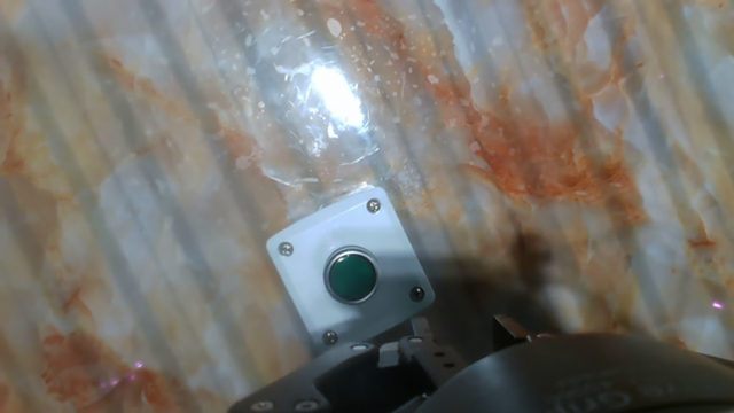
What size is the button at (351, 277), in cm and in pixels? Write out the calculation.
Physical span ~ 2.8 cm
Endpoints: (351, 249), (351, 303)
Span in pixels = 303 - 249 = 54 px
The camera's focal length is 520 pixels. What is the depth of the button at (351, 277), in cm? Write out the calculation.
Distance = focal length * physical span / span in pixels = 520 * 2.8 / 54 = 27.0 cm
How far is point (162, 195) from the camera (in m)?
0.338
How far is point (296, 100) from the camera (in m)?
0.340
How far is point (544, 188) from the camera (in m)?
0.356
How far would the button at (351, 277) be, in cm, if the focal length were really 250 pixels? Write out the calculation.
Distance = focal length * physical span / span in pixels = 250 * 2.8 / 54 = 13.0 cm
